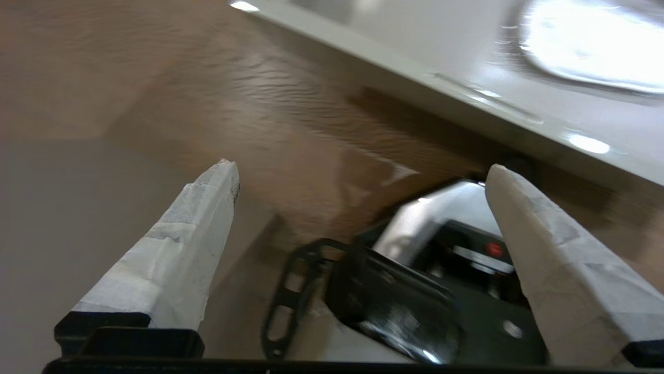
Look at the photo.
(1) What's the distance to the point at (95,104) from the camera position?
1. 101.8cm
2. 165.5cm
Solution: 1. 101.8cm
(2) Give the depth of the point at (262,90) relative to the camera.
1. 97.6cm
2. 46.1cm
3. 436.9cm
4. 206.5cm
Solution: 1. 97.6cm
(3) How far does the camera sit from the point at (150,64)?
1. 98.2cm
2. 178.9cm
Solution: 1. 98.2cm
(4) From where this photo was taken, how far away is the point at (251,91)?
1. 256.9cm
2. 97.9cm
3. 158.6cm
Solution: 2. 97.9cm
